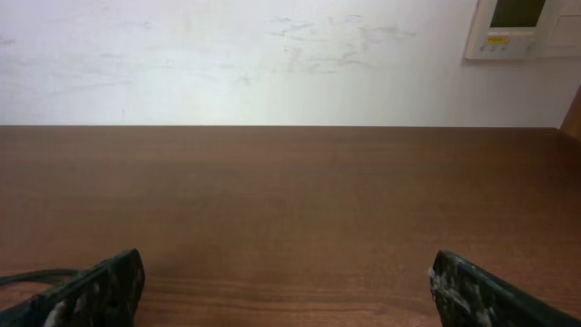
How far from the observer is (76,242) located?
0.336 metres

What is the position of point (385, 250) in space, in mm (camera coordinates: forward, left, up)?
(325, -107, -97)

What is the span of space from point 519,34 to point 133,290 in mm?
678

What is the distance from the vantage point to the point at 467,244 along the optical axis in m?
0.331

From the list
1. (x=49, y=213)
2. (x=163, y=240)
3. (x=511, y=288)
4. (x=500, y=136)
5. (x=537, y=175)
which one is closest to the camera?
(x=511, y=288)

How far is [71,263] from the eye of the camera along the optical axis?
31.0 centimetres

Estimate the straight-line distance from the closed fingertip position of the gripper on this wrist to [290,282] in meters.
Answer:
0.212

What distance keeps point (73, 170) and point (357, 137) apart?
49.7cm

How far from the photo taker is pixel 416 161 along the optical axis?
1.626 feet

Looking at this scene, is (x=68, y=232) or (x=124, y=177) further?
(x=124, y=177)

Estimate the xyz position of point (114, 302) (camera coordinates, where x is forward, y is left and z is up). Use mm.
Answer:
(80, 48, -38)

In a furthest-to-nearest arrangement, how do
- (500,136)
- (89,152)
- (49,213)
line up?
1. (500,136)
2. (89,152)
3. (49,213)

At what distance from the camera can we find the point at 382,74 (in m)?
0.567

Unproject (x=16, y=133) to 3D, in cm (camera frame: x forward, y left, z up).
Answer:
(60.1, 55.9, 6.0)

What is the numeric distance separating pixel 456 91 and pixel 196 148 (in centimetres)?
51.5

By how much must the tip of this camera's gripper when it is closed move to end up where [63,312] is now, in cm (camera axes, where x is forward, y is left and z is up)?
(-3.2, 4.8, 0.3)

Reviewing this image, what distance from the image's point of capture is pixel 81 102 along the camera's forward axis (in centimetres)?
60.3

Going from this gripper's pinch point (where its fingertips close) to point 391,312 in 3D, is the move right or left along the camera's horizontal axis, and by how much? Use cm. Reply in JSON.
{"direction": "right", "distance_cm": 9.3}

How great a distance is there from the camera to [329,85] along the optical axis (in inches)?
22.83

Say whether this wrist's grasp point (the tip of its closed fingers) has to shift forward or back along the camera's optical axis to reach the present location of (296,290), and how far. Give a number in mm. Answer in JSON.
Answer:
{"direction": "forward", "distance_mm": 187}

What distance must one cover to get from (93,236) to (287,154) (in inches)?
11.92

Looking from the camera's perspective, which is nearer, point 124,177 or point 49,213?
point 49,213

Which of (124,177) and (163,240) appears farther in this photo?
(124,177)

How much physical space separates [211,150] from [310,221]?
0.253 metres

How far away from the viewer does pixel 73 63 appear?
56.5 centimetres

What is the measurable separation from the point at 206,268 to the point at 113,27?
0.483 meters

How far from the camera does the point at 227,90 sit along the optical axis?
58.7 cm
